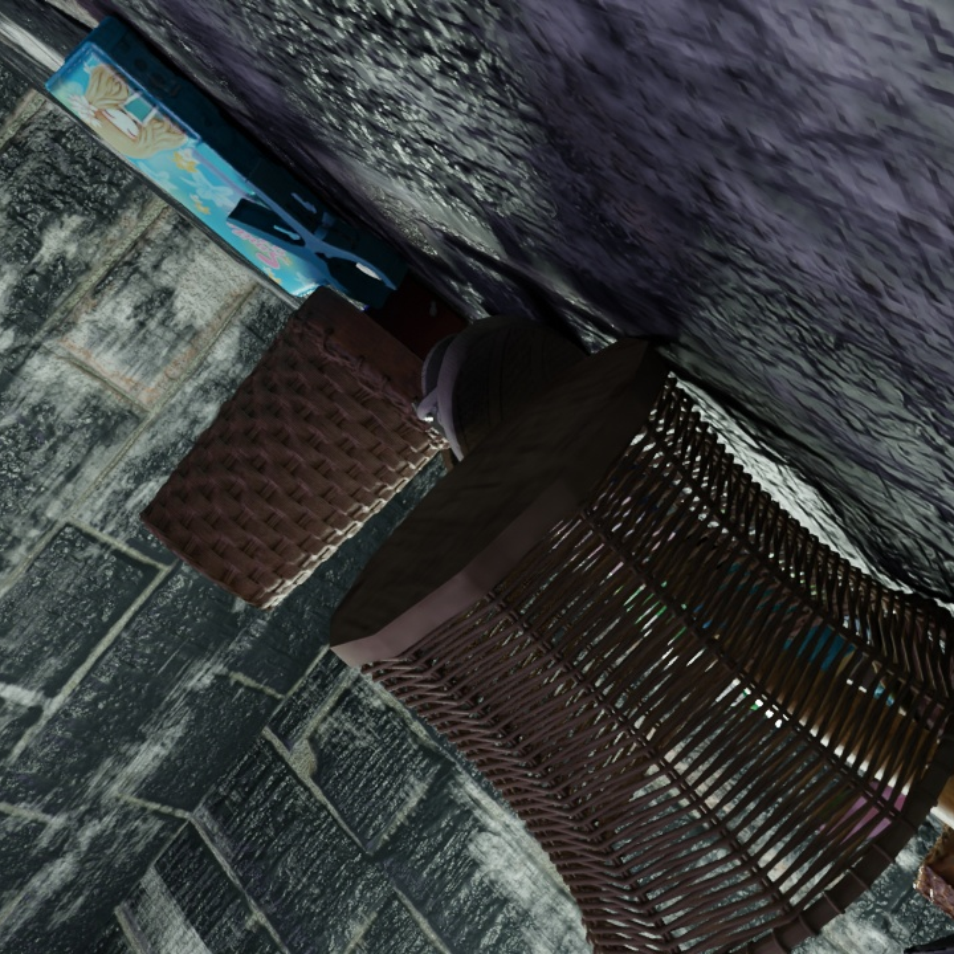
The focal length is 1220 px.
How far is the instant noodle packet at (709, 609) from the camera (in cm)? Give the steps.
Edge pixels: (679, 537), (773, 655)
Physical size ~ 13.7 cm
Size in pixels = sqrt((773 - 679)**2 + (655 - 537)**2) = 151 px
Distance = focal length * physical size / size in pixels = 1220 * 13.7 / 151 = 110.7 cm
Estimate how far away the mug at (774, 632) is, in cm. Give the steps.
Edge pixels: (709, 572), (853, 694)
Physical size ~ 13.6 cm
Size in pixels = sqrt((853 - 709)**2 + (694 - 572)**2) = 189 px
Distance = focal length * physical size / size in pixels = 1220 * 13.6 / 189 = 87.8 cm
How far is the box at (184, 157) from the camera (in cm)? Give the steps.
Edge pixels: (74, 51), (345, 290)
Physical size ~ 26.5 cm
Size in pixels = sqrt((345 - 74)**2 + (290 - 51)**2) = 361 px
Distance = focal length * physical size / size in pixels = 1220 * 26.5 / 361 = 89.6 cm
